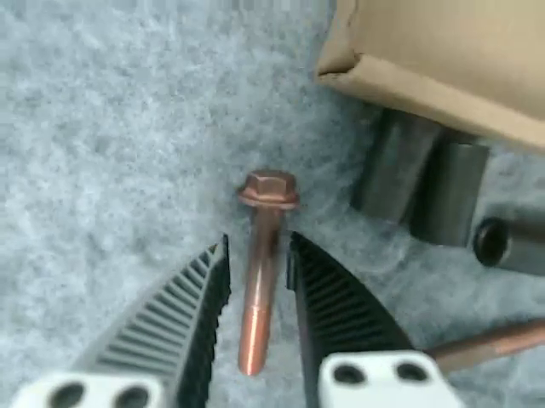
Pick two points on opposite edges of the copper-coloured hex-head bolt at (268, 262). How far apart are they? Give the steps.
Physical size ≈ 6.3 cm
Opposite edges: (268, 170), (268, 338)
Apparent size = 338 - 170 = 168 px
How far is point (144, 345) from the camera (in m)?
0.086
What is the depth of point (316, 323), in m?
0.093
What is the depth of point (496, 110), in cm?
10.2
